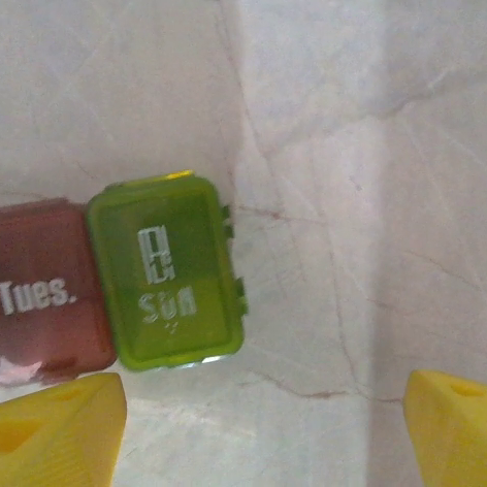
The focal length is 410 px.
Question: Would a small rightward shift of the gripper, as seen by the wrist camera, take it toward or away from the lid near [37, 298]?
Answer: away from

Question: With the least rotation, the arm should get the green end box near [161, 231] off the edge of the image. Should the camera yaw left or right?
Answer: right

